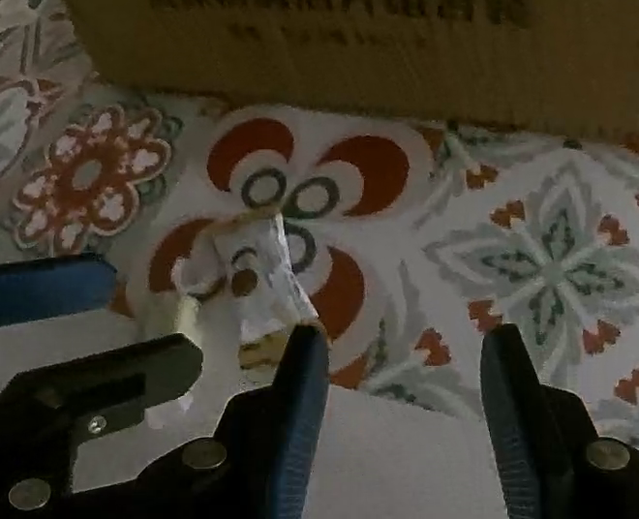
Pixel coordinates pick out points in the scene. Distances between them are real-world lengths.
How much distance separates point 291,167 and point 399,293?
0.213 ft

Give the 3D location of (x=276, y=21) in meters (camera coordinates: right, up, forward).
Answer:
(-0.016, 0.078, 0.187)

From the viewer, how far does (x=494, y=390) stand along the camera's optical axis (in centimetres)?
10.8

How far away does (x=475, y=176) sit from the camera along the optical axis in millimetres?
192

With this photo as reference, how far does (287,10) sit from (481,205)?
90mm

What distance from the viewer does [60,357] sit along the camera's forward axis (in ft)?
0.629

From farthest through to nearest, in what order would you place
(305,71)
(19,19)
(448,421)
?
(19,19) → (305,71) → (448,421)

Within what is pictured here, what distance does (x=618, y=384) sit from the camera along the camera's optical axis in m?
0.147

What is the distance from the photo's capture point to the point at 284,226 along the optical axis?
0.194 meters

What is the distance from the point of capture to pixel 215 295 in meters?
0.187

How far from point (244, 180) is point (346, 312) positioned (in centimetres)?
6.6

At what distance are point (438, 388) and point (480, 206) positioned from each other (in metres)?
0.062

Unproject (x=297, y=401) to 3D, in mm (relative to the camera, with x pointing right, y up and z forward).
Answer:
(-4, -24, 99)

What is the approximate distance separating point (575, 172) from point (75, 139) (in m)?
0.207

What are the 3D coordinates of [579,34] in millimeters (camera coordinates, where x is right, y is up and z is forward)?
(73, 63, 148)

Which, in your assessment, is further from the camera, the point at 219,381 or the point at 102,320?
the point at 102,320

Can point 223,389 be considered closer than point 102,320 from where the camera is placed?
Yes

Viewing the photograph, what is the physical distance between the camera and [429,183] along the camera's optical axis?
0.195m

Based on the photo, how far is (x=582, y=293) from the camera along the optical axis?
163mm

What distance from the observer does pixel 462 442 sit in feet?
0.493

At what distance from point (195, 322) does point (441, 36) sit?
11.5 centimetres

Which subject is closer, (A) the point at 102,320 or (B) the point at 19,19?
(A) the point at 102,320

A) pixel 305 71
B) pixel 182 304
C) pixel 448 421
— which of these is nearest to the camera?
pixel 448 421
